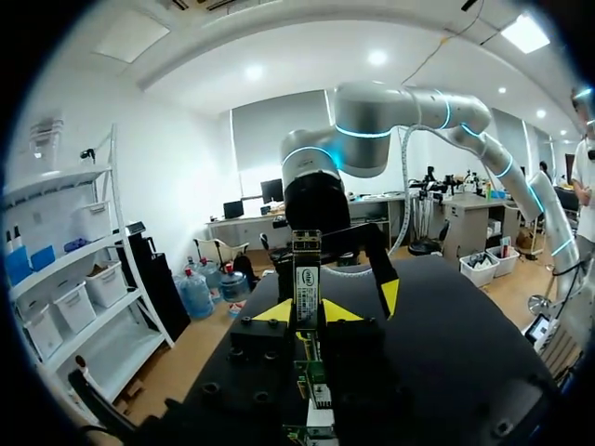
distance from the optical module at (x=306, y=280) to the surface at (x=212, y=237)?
2.96 meters
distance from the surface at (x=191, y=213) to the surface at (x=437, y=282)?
2.67 meters
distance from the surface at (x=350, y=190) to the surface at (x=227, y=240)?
2.15 meters
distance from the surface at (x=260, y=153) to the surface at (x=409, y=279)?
2.95 meters
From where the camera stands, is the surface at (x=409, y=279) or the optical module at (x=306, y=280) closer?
the optical module at (x=306, y=280)
